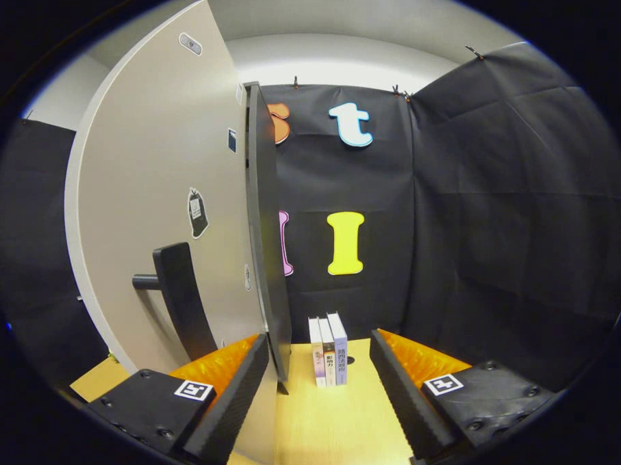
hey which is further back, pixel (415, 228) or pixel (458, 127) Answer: pixel (415, 228)
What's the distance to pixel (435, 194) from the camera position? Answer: 34.9 in
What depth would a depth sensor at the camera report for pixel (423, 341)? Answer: 36.4 in
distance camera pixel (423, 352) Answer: 3.8 in
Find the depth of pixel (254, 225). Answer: 16.6 in
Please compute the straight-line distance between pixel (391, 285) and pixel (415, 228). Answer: 13.5 in
